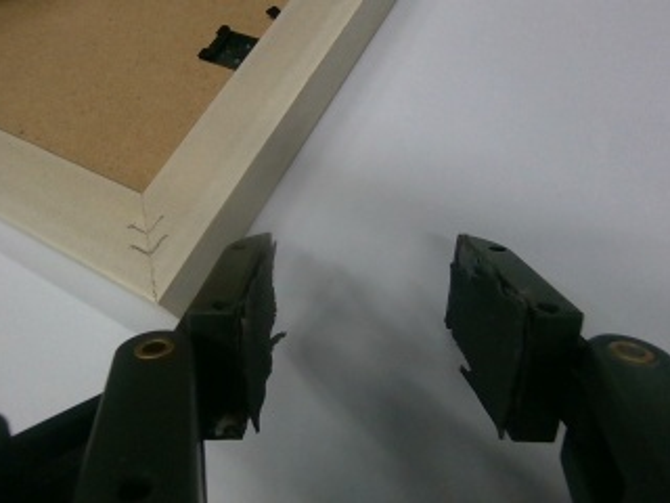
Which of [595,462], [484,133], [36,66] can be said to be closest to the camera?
[595,462]

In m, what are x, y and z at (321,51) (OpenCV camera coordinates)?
(-0.004, -0.058, 0.132)

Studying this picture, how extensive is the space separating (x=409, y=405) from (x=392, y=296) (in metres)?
0.027

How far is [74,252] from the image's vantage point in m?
0.112

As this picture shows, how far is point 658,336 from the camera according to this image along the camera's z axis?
0.355 feet

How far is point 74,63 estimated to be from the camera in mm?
167

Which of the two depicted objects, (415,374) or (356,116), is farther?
(356,116)

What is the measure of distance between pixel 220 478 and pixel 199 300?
0.054 m

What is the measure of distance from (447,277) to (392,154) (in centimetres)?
4.2

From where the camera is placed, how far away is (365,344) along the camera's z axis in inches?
4.51

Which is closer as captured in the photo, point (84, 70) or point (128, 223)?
point (128, 223)

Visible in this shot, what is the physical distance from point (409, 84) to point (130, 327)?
0.113 metres

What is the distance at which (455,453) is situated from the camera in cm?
10.2

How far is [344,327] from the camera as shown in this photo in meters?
0.117

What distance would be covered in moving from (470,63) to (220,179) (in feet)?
0.299

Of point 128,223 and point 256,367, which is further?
point 128,223

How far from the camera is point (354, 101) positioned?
0.485ft

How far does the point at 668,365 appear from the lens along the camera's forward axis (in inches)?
2.60

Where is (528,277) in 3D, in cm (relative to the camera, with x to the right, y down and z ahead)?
(3.4, 0.5, 8.0)

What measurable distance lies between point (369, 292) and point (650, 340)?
6.6cm

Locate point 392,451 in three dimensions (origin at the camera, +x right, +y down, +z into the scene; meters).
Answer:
(0.013, 0.046, 0.104)

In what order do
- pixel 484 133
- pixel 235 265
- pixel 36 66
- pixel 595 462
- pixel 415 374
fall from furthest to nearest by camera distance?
pixel 36 66
pixel 484 133
pixel 415 374
pixel 235 265
pixel 595 462

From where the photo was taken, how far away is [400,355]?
0.369 ft
